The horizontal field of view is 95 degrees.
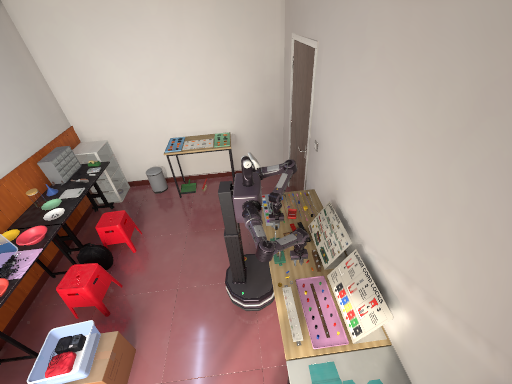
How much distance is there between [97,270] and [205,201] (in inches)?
65.91

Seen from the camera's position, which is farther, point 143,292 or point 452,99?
point 143,292

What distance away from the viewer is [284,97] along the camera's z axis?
3380mm

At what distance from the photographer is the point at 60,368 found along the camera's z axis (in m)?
1.566

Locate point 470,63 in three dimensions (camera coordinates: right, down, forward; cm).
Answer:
(63.7, -38.2, 70.3)

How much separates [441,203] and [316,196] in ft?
4.757

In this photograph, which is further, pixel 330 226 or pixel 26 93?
pixel 26 93

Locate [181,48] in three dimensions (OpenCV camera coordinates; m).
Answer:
(-0.923, -1.778, 2.933)

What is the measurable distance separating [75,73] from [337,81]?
10.578 ft

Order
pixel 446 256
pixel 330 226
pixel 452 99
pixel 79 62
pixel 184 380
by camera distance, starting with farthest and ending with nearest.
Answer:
pixel 79 62 > pixel 184 380 > pixel 330 226 > pixel 446 256 > pixel 452 99

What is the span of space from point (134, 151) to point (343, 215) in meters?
3.291

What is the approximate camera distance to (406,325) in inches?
45.25

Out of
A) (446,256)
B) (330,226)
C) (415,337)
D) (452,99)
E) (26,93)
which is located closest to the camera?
(452,99)

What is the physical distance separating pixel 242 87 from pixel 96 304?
3.010m

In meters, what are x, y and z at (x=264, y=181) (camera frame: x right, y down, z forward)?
(0.142, -0.175, 3.943)

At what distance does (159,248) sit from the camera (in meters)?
2.943

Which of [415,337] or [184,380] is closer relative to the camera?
[415,337]

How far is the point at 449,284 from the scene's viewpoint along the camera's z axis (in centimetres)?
86.8

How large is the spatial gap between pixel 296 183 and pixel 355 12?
2121 millimetres

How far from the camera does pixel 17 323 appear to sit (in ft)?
7.529

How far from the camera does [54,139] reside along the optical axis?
300.1 cm

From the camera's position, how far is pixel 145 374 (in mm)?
1916

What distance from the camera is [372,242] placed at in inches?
54.47
